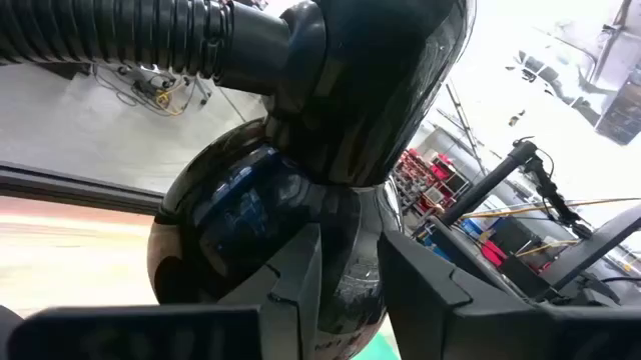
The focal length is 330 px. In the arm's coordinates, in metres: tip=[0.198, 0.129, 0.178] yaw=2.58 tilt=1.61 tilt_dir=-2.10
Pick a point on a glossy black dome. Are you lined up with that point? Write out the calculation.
Glossy black dome: pixel (270, 220)
Where the gripper would land, going straight down: (345, 247)
Gap right in the image: about -0.026 m
Gap up in the image: about 0.000 m
Image right, in the arm's axes = (cos(yaw), sin(yaw)) = (cos(2.58), sin(2.58)) = (-0.846, 0.533)
Image up, in the arm's axes = (-sin(yaw), cos(yaw)) = (-0.533, -0.846)
Move = gap right * image right + gap up * image up = -0.026 * (-0.846, 0.533) + 0.000 * (-0.533, -0.846) = (0.022, -0.014) m
Goal = tip + move = (0.198, 0.129) + (0.022, -0.014) = (0.220, 0.115) m
Length of the move = sqrt(0.022^2 + (-0.014)^2) = 0.026 m
Lined up (within 0.02 m)? 0.026 >= 0.02, so no
